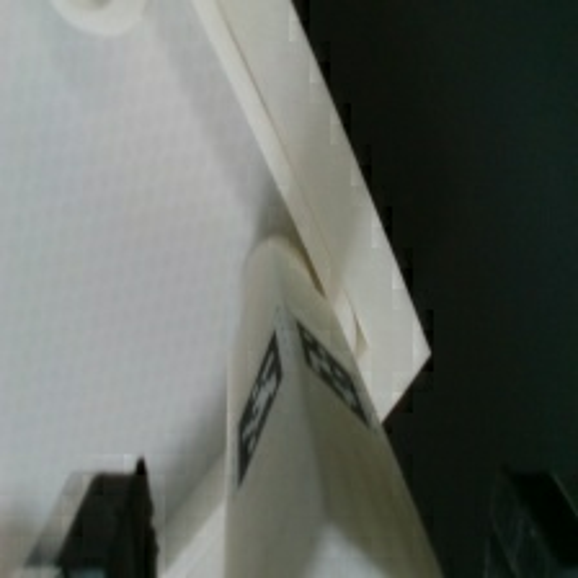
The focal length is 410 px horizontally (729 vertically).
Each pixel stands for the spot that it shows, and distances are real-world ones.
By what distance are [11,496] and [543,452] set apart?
26.9 centimetres

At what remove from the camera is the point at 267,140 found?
152 millimetres

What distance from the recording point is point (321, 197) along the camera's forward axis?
0.16m

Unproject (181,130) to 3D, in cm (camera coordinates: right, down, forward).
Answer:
(-4.6, -3.6, 17.0)

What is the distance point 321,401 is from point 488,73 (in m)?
0.14

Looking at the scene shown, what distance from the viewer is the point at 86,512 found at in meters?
0.07

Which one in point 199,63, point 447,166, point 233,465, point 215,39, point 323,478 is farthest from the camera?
point 447,166

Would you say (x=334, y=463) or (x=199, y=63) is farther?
(x=199, y=63)

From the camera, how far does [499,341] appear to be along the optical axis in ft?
0.69

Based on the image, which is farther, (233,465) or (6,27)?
(6,27)

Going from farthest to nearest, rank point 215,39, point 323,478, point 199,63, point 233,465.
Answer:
point 199,63 → point 215,39 → point 233,465 → point 323,478

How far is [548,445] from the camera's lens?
0.22m

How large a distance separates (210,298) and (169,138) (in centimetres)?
4.3

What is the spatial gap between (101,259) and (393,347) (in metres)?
0.13

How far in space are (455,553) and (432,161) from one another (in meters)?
0.12

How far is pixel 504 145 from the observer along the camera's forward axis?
193 mm

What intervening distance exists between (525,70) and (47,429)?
236 mm

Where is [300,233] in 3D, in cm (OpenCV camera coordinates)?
(0.3, -1.1, 16.0)

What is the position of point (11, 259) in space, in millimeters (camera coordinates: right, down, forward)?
(-117, -6, 170)

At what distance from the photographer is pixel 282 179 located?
155 millimetres

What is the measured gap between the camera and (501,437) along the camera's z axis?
0.719 ft

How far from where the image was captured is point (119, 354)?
0.18 metres
